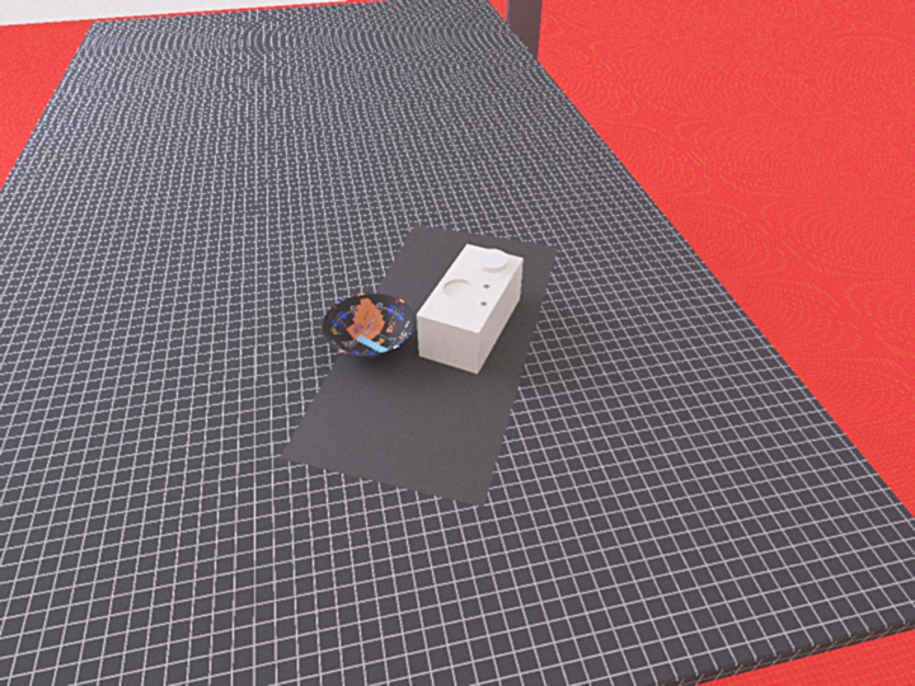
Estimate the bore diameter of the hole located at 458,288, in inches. 1.4
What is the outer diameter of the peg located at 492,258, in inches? 1.4
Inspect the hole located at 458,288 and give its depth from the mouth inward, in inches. 0.2
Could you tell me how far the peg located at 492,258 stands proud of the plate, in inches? 0.3
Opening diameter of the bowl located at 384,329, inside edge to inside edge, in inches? 4.1
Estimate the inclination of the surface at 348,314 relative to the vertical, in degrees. 42
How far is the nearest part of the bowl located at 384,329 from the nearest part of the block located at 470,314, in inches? 0.3
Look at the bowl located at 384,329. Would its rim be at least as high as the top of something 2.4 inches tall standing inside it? No.
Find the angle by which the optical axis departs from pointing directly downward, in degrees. 46
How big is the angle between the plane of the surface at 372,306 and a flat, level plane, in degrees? 48
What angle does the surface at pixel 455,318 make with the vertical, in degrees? 89
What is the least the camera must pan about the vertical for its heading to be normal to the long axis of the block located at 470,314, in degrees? 67
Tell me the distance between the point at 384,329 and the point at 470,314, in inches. 4.9
